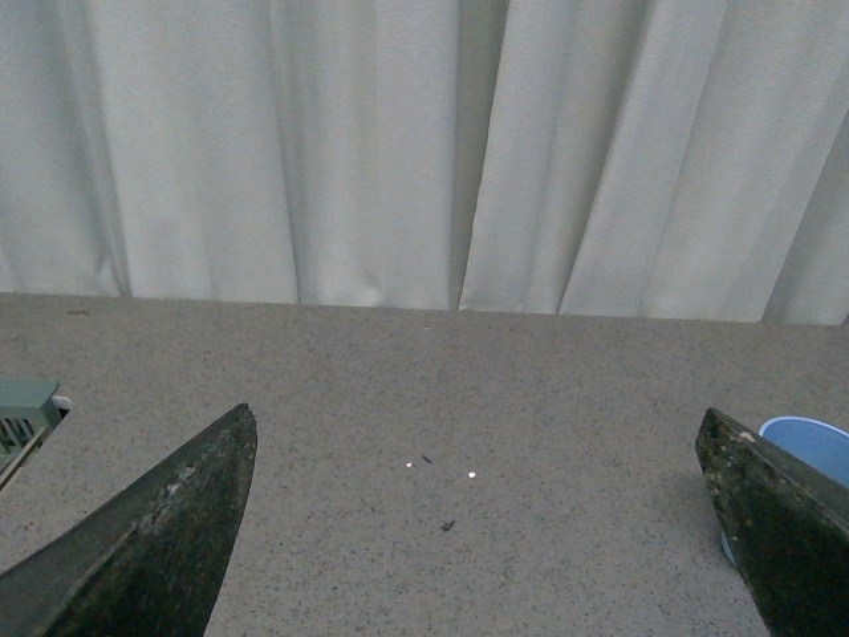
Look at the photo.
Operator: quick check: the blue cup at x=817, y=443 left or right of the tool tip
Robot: Right
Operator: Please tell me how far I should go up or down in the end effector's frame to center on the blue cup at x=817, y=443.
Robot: 18.8 cm down
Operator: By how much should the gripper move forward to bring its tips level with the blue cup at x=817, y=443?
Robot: 19.8 cm
